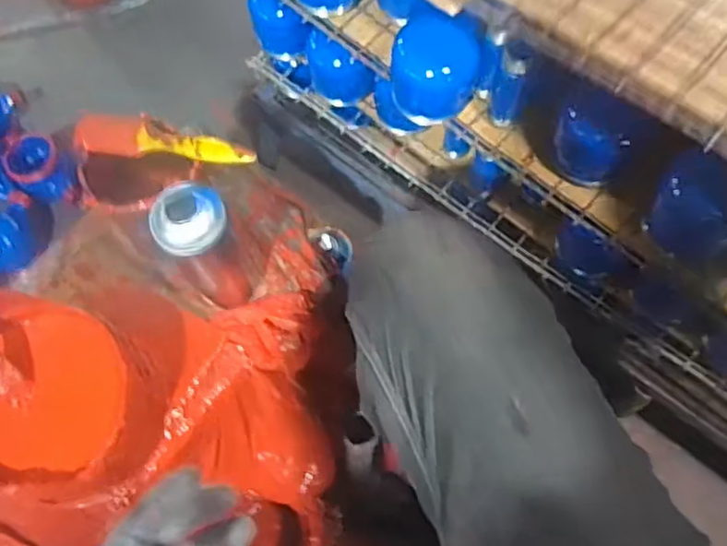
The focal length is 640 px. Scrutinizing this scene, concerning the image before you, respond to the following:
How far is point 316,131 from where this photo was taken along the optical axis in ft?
2.942

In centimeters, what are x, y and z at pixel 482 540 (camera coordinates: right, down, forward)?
(8.2, 18.3, 44.0)

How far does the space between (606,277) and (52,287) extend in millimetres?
603

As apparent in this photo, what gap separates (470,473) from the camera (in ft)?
1.451

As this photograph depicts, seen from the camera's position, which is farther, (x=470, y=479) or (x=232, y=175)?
(x=232, y=175)

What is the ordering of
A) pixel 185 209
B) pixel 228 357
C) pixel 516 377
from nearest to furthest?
1. pixel 516 377
2. pixel 185 209
3. pixel 228 357

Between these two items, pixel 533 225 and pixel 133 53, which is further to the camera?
pixel 133 53

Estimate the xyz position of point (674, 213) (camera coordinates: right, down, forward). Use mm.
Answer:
(265, -51, 546)

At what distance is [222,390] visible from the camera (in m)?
0.654

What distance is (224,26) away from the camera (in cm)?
118.6

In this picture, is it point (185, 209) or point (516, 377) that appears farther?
point (185, 209)

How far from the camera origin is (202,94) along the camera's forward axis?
1.211 metres

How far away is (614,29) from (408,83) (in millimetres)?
198

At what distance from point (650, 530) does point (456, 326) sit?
18.6cm

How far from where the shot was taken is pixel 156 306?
700mm

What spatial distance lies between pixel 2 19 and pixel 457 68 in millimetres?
963

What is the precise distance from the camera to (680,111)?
1.422 ft

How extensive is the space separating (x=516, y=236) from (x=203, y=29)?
2.484 feet

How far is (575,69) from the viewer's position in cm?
45.9

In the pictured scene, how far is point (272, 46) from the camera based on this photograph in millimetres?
780

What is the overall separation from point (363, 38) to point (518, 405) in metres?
0.442

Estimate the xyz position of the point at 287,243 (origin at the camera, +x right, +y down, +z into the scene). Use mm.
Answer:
(-82, -32, 691)

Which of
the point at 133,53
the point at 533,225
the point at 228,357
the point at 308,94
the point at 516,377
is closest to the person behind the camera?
the point at 516,377
